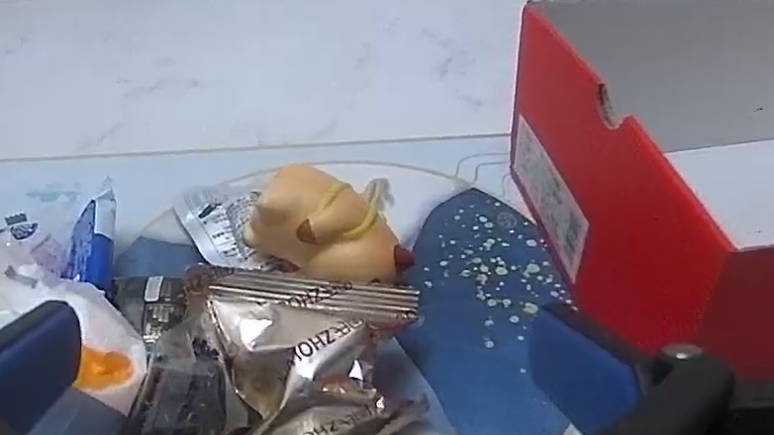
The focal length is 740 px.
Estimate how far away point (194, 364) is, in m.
0.257
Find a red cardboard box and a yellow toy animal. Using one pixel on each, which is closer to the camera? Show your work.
Red cardboard box: at (773, 182), depth ≈ 39.8 cm
Yellow toy animal: at (312, 218), depth ≈ 32.4 cm
Depths: 32.4 < 39.8
Closer: yellow toy animal
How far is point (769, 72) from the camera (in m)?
0.408
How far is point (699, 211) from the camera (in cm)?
22.0
